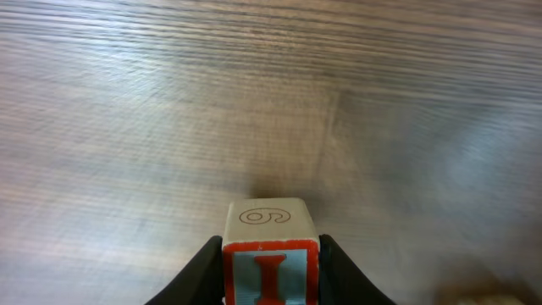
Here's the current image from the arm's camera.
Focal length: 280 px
fingers -> the small wooden cube near column 272, row 241: lateral, vertical, depth? Report lengths in mm. Digits only. Use signs: + is left and down and forward. Answer: [-1, -13, -9]
